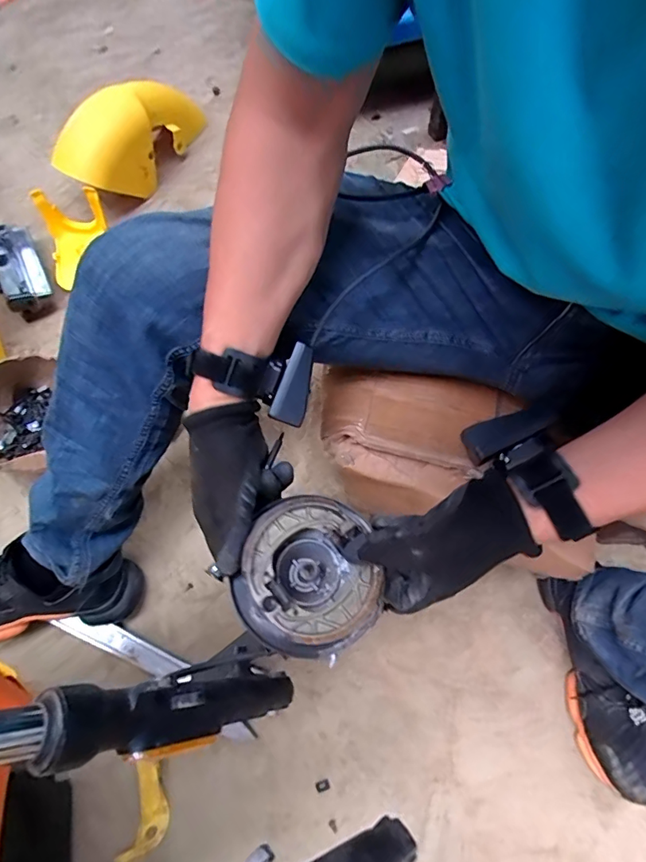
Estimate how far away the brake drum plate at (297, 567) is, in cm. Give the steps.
Endpoints: (306, 495), (306, 659)
Physical size ≈ 13.2 cm
Size in the image = 659 - 495 = 164 px
Focal length ≈ 460 px
Depth = focal length * physical size / size in the image = 460 * 13.2 / 164 = 37.0 cm
